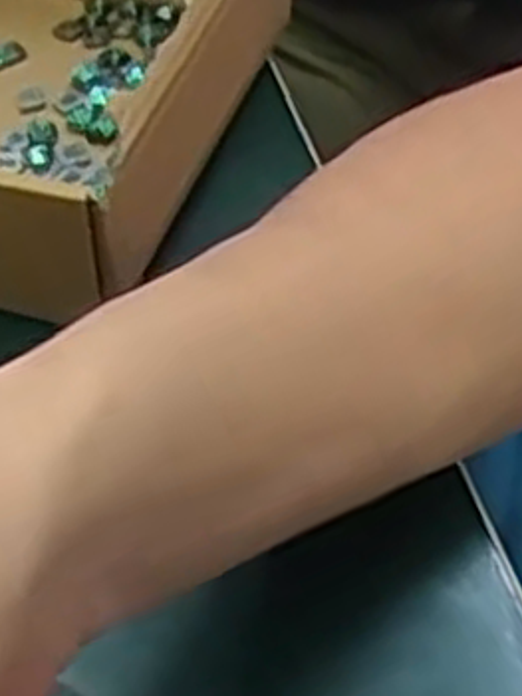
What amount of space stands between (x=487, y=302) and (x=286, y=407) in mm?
70

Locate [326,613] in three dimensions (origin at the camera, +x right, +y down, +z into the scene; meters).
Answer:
(0.016, 0.066, 0.319)

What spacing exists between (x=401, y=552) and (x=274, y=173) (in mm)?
174

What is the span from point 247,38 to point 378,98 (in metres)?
0.345

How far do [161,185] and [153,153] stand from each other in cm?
1.3

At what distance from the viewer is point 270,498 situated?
257 mm

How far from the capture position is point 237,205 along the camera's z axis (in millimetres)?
437

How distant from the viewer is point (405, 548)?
12.85 inches

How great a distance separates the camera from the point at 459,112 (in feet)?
1.176

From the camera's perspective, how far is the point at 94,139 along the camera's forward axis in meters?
0.435

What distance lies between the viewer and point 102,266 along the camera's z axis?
35.9 cm

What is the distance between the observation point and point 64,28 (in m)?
0.474

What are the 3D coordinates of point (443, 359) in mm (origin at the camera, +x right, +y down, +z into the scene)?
(41, 3, 295)

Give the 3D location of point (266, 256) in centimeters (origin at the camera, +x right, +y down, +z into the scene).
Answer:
(0.1, -1.9, 27.5)

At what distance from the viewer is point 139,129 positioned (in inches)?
14.08

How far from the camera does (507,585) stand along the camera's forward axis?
0.320 meters
